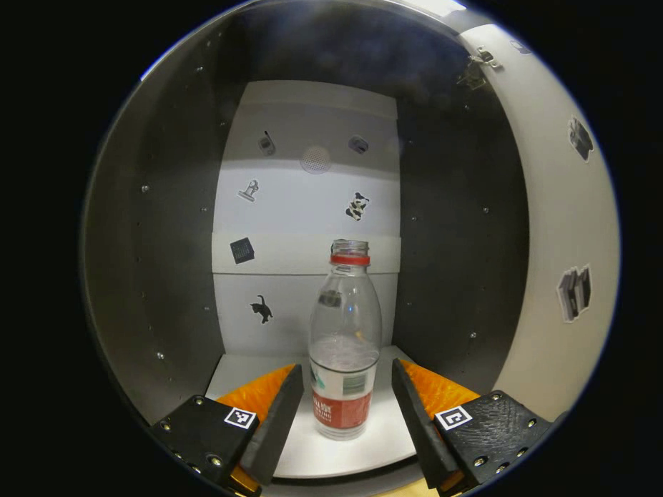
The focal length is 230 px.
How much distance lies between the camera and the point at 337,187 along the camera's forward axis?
38.1 cm

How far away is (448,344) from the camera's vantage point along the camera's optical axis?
0.811 feet

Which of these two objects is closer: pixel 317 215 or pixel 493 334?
pixel 493 334

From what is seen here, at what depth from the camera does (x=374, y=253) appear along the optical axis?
393 mm

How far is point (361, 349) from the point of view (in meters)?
0.148

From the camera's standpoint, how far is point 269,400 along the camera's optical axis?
95mm

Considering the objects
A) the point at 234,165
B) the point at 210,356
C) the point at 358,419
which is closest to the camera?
the point at 358,419

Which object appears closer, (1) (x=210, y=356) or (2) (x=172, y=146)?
(2) (x=172, y=146)

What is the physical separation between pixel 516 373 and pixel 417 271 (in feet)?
0.771

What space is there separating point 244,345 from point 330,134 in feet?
1.523

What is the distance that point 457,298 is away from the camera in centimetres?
24.4

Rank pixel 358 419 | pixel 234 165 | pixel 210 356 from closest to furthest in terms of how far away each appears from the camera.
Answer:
pixel 358 419
pixel 210 356
pixel 234 165

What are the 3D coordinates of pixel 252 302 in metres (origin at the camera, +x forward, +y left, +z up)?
(0.357, 0.133, -0.101)

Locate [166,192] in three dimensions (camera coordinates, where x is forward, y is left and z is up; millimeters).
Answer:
(190, 178, 69)

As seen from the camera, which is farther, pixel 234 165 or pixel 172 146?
pixel 234 165

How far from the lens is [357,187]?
38.8 cm

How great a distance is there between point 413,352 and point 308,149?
0.438 meters

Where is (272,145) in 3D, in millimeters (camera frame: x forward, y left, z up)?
(359, 108, 208)

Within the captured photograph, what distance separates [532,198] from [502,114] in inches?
4.50

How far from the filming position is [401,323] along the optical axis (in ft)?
1.240

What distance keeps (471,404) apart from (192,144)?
37.1 centimetres

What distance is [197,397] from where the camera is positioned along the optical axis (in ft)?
0.248

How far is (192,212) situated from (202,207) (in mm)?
34
